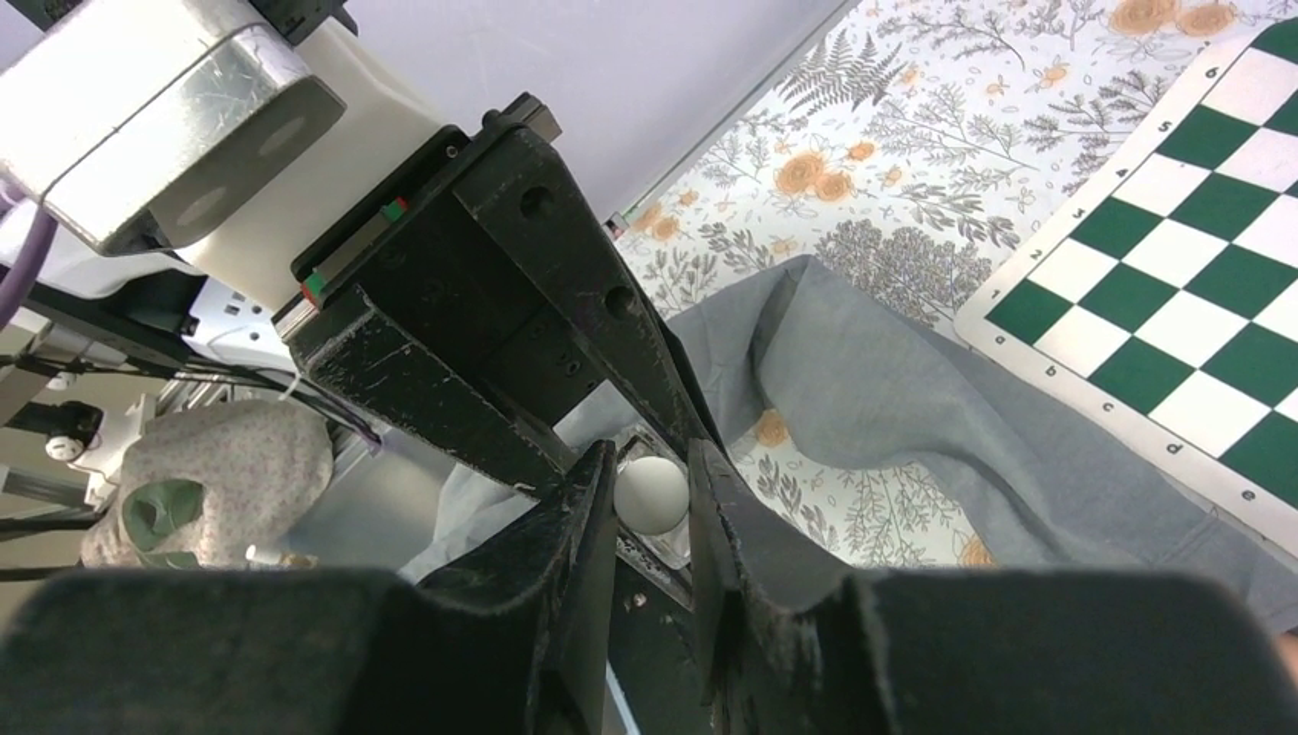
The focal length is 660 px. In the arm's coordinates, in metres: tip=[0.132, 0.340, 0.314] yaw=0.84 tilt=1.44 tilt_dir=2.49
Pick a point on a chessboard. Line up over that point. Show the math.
Chessboard: pixel (1133, 313)
Spot straight below the gripper: (960, 643)
Offset right in the image: about 0.140 m
Offset up in the image: about 0.172 m
Image right, in the arm's axes = (cos(yaw), sin(yaw)) = (cos(0.84), sin(0.84)) = (0.667, 0.745)
Image up, in the arm's axes = (-sin(yaw), cos(yaw)) = (-0.745, 0.667)
Move = offset right * image right + offset up * image up = 0.140 * (0.667, 0.745) + 0.172 * (-0.745, 0.667) = (-0.035, 0.219) m
New position = tip + move = (0.132, 0.340) + (-0.035, 0.219) = (0.097, 0.559) m
Length of the move = sqrt((-0.035)^2 + 0.219^2) = 0.222 m
Lined up already (within 0.02 m)? 0.222 >= 0.02, so no
